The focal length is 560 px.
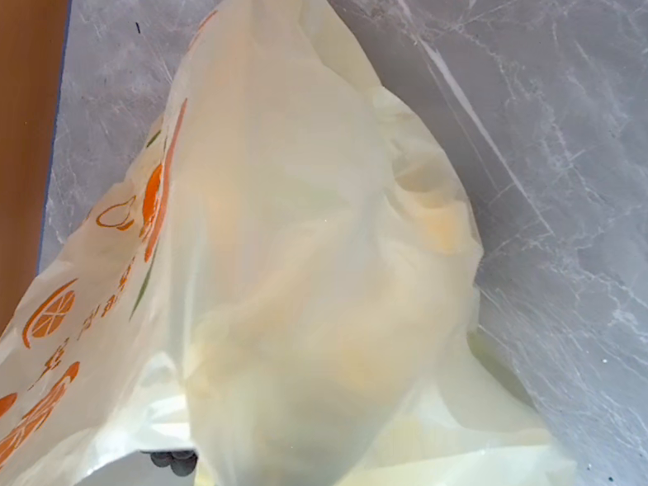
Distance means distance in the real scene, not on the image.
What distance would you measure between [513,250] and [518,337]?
1.78 inches

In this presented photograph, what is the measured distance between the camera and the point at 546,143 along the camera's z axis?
0.318 meters

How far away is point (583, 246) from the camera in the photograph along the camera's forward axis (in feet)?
1.025

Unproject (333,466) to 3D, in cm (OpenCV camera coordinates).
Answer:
(0.1, 3.5, 10.0)

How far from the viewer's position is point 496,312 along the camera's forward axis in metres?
0.339

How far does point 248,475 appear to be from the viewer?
90 millimetres

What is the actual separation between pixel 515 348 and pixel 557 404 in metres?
0.032

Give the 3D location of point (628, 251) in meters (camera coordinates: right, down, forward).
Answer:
(0.152, 0.002, 0.302)

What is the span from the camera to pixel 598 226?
0.308 metres

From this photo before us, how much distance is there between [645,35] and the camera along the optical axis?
0.290 meters

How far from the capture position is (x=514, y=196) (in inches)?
12.93

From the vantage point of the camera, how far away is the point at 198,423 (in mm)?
97

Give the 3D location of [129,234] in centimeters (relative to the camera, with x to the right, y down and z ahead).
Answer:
(-12.1, -0.6, 33.2)

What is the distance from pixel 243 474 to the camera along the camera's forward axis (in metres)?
0.091

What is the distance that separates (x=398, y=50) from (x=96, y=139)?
328mm
